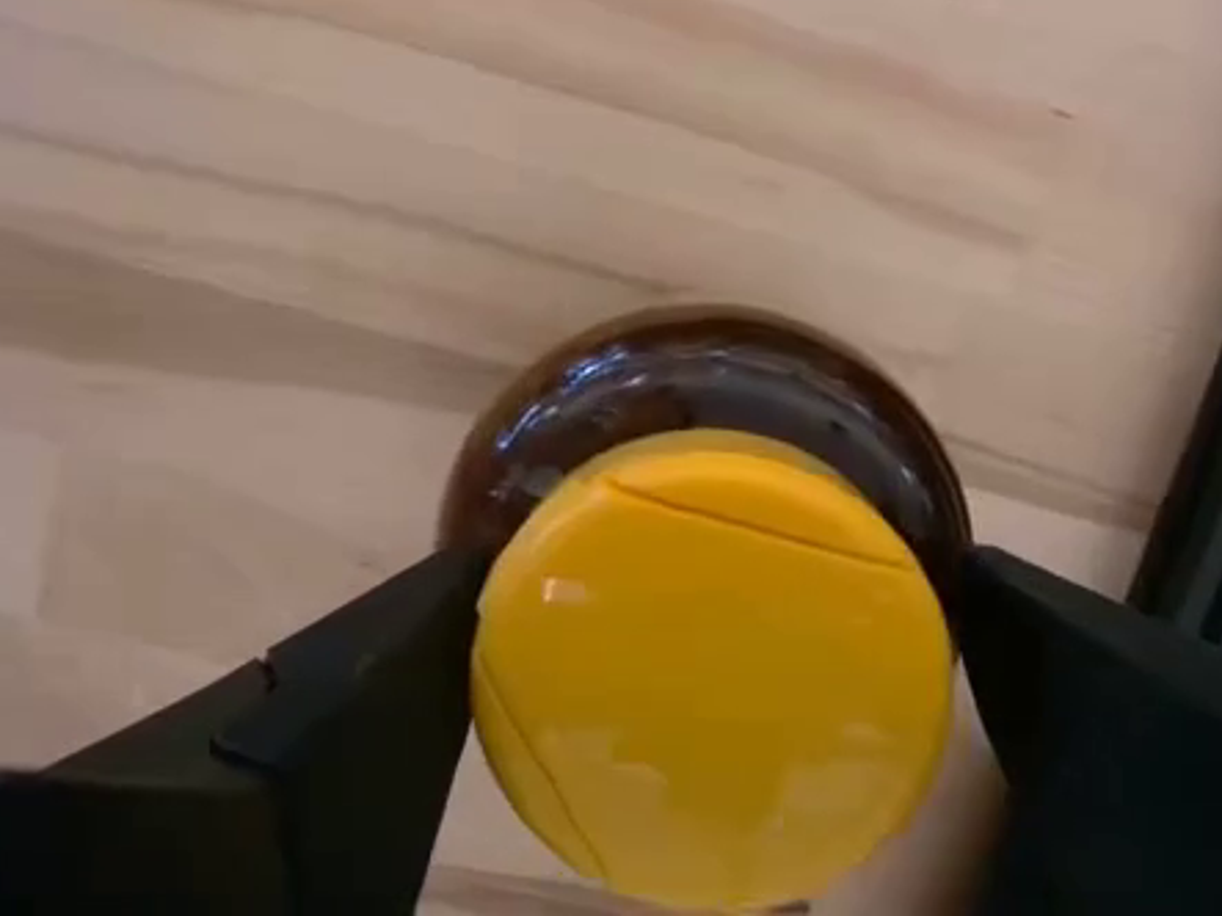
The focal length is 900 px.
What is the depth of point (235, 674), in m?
0.070
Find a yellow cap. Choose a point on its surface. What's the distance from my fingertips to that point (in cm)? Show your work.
Where the fingertips would meet: pixel (733, 579), depth ≈ 10.9 cm
Yellow cap: pixel (715, 644), depth ≈ 8.9 cm
Ahead = object depth - fingertip depth = 8.9 - 10.9 = -2.0 cm
Right of the fingertips ≈ -0.4 cm
Down from the fingertips ≈ 0.3 cm
Straight-line distance = √(ahead² + right² + down²) = √((-2.0)² + (-0.4)² + 0.3²) = 2.1 cm
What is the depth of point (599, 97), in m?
0.207
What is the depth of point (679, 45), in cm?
20.7
